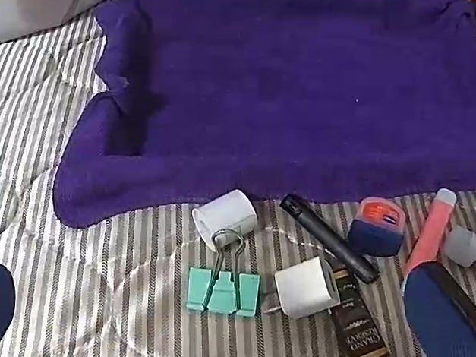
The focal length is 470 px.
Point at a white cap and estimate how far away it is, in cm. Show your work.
Location: (225, 211)
Edges: (199, 234), (254, 209)
Apparent size = √((254 - 199)² + (234 - 209)²) = 60 px
Actual size ≈ 3.7 cm
Distance = focal length × actual size / apparent size = 470 × 3.7 / 60 = 29.0 cm
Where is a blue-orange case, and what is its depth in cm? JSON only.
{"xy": [379, 225], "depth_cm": 27.4}
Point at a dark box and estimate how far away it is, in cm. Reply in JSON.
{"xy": [362, 333], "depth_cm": 23.9}
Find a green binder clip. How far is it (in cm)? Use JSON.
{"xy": [220, 289], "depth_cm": 26.0}
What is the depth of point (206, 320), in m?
0.26
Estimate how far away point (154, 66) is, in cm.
39.7
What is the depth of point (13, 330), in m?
0.25
